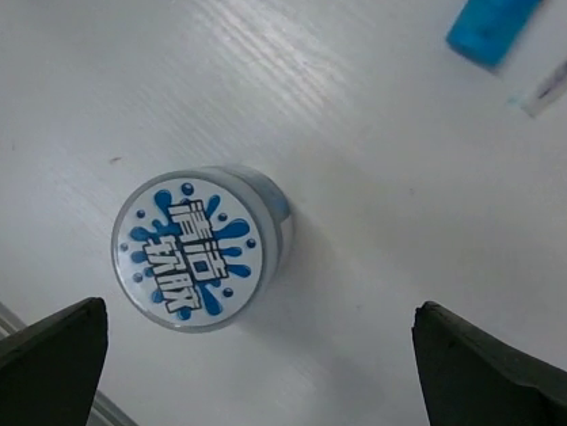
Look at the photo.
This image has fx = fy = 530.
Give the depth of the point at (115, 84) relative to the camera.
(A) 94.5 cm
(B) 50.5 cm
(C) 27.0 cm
C
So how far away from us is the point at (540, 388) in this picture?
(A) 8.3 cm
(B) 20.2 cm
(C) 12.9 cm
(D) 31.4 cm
A
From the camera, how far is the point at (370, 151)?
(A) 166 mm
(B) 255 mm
B
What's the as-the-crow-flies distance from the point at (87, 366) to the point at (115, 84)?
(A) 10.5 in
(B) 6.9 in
B
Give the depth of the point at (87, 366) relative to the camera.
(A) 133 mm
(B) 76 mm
A
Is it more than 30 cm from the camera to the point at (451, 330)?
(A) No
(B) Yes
A
